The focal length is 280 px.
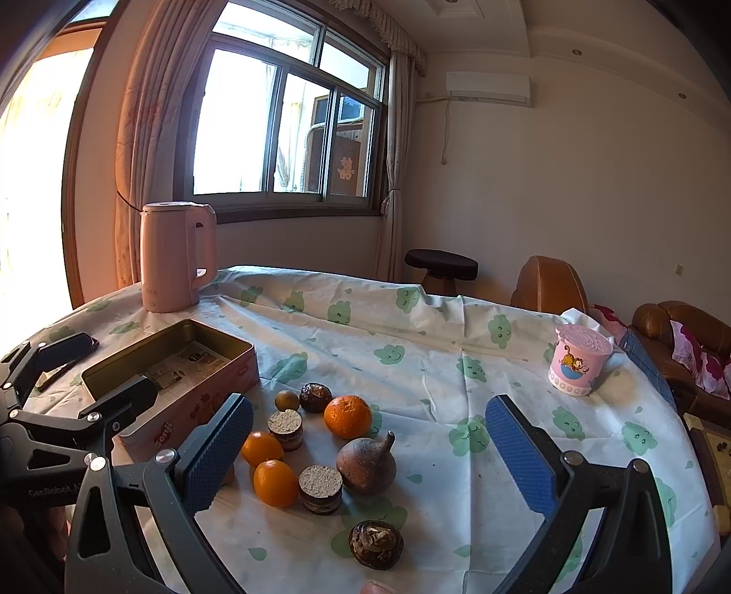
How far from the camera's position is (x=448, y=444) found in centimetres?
25.4

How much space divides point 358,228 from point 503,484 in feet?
7.18

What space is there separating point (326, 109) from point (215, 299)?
1.81 metres

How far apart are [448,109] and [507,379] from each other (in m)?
2.68

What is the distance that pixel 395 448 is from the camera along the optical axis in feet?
0.82

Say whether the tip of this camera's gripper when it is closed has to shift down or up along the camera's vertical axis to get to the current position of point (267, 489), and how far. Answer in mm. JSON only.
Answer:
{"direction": "down", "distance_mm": 92}

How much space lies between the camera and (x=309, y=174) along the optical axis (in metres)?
1.75

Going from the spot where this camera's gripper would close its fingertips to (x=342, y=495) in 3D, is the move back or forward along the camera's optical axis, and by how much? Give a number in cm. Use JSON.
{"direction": "forward", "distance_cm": 6.7}

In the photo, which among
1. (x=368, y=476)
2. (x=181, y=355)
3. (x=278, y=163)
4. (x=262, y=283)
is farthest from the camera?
(x=278, y=163)

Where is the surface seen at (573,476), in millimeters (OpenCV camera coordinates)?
(58, 45, 53)

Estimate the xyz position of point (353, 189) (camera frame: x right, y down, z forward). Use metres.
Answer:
(-0.126, -1.072, 2.227)

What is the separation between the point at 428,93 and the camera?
2.05 meters

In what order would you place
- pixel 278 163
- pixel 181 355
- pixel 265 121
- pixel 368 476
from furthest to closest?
pixel 278 163 > pixel 265 121 > pixel 181 355 > pixel 368 476

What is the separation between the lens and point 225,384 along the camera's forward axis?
0.27 m

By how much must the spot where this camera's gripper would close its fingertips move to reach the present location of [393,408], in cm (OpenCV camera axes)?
(2.7, 7.0, 17.7)

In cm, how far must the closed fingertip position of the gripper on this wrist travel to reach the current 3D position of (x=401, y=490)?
13.9

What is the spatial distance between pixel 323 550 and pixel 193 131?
1.48 m

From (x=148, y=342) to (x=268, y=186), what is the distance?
1.41 metres

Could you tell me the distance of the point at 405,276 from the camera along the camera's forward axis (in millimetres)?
2625

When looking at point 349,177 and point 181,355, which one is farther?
point 349,177

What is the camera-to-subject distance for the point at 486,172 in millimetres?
2092

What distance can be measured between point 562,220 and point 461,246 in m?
0.98

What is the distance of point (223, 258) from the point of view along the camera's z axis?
4.240 feet

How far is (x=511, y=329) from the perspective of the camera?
1.460ft

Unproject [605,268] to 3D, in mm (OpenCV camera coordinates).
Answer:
(2031, -395, 1743)

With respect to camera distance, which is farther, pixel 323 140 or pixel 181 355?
pixel 323 140

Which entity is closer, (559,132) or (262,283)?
(262,283)
